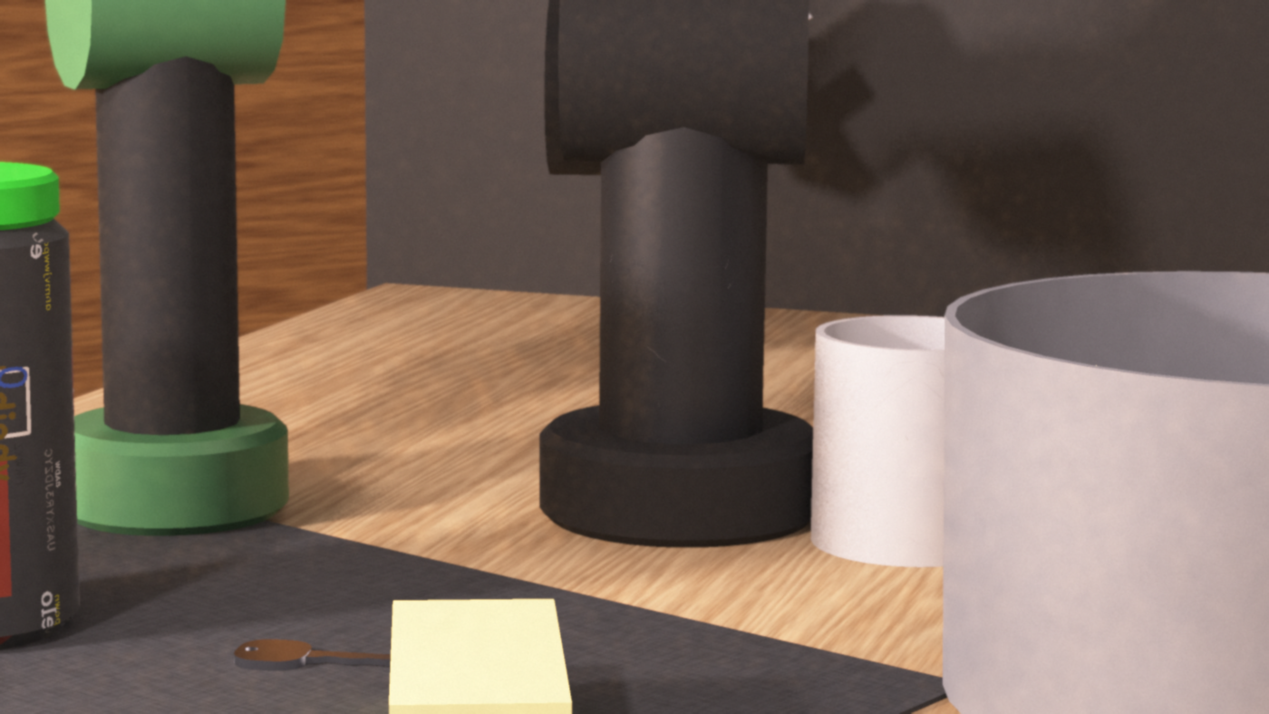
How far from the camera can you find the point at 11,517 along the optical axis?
0.850m

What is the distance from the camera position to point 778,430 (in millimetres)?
1038

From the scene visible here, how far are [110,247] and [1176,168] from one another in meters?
0.648

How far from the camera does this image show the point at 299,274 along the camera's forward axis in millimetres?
4840

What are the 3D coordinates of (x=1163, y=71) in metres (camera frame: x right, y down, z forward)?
(0.278, -0.150, 1.430)

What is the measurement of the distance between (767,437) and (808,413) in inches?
8.48

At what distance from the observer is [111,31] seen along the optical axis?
96.8cm

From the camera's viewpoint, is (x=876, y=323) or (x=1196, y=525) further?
(x=876, y=323)

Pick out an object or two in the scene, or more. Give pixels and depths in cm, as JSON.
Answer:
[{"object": "block", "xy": [477, 658], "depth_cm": 75.3}]

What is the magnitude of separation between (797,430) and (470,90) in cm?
56.9

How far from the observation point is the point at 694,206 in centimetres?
99.7

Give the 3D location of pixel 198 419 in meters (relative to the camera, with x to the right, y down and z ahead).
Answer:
(-0.163, 0.023, 1.014)

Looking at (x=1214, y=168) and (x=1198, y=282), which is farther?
(x=1214, y=168)

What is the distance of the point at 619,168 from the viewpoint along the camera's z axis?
39.59 inches

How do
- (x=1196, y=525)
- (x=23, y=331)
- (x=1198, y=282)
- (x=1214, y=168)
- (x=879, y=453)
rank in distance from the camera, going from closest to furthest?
1. (x=1196, y=525)
2. (x=23, y=331)
3. (x=1198, y=282)
4. (x=879, y=453)
5. (x=1214, y=168)

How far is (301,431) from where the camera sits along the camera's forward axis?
1.191 m

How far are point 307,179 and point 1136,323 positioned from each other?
400.0cm

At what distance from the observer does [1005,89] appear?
4.783 ft
